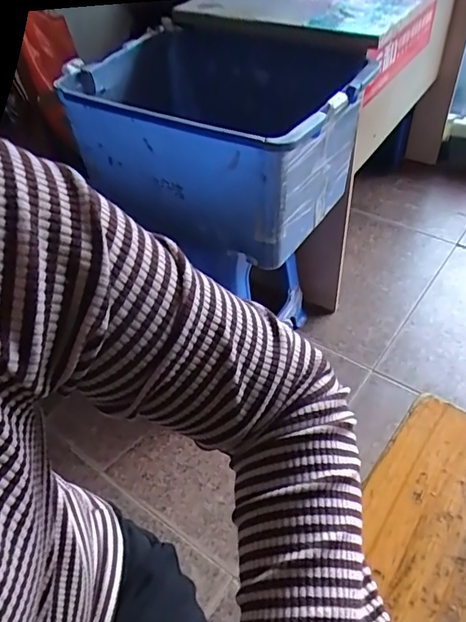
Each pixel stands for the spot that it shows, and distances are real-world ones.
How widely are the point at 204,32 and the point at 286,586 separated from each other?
1.078m

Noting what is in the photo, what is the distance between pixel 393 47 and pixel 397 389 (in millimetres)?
807

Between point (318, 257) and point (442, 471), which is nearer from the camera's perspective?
point (442, 471)

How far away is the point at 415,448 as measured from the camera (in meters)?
0.341

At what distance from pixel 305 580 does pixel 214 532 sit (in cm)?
88.6

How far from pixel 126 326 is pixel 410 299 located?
4.499 feet

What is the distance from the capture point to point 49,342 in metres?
0.198

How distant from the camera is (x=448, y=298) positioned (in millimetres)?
1483

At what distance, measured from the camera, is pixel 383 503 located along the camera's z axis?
317 millimetres

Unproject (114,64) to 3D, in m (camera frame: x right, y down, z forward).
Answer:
(-0.241, -0.504, 1.004)

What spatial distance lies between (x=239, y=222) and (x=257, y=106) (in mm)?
380

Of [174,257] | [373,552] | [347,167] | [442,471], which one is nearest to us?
[174,257]

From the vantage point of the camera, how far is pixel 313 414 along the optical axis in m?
0.279

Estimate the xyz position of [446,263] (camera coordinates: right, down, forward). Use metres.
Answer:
(0.659, -0.148, 1.522)

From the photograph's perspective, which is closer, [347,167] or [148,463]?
[347,167]

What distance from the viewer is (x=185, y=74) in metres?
1.088

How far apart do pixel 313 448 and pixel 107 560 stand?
8.94 inches

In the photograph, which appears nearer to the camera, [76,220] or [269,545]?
[76,220]

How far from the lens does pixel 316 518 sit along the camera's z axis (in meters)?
0.255

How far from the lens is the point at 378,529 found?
30.8cm

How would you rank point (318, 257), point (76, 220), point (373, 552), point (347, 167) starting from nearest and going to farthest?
point (76, 220) < point (373, 552) < point (347, 167) < point (318, 257)

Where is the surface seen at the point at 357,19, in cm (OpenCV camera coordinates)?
(23.0, -53.8, 91.0)

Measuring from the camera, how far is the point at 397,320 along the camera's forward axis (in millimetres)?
1415
